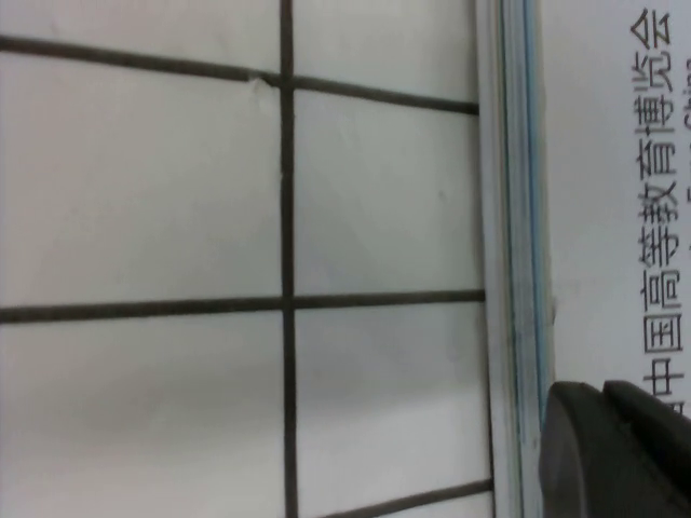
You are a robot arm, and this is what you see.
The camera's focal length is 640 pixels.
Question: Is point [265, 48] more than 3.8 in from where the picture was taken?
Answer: Yes.

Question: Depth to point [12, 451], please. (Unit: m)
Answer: 0.111 m.

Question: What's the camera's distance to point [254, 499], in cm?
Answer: 13.1 cm.

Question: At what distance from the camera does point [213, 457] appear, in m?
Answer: 0.127 m.

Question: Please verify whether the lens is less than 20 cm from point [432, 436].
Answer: Yes.

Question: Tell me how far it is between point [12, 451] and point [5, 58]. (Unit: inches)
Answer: 2.7 in.

